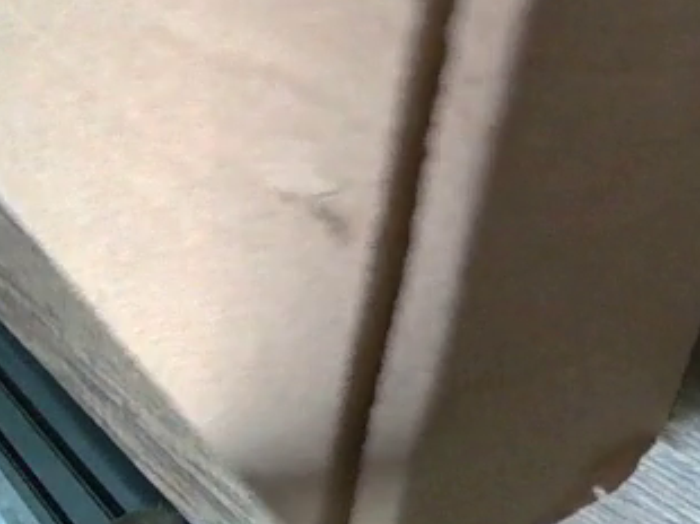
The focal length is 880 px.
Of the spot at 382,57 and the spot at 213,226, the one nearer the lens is the spot at 382,57.
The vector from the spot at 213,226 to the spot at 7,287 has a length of 10.0in.
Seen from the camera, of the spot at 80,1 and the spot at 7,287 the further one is the spot at 7,287.
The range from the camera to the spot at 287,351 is 3.3in.
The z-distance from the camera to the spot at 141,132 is 3.9in.
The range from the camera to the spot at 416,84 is 2.6in.
